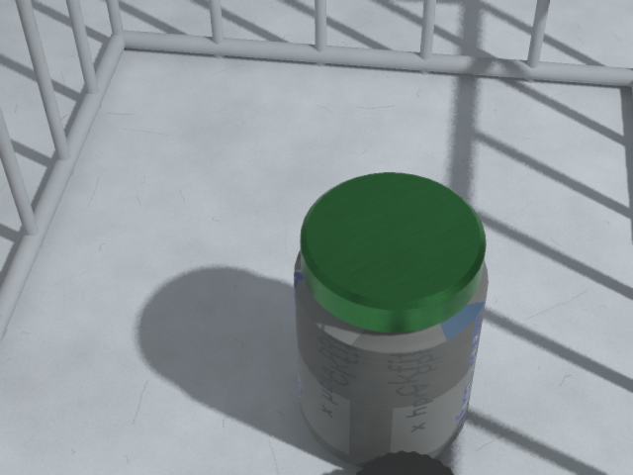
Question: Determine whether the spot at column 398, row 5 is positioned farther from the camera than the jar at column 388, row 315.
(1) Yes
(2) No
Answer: 1

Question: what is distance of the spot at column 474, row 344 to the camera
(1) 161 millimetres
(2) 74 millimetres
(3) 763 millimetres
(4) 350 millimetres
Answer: 4

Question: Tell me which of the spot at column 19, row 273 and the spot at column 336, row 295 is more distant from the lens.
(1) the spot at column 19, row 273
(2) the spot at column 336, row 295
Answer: 1

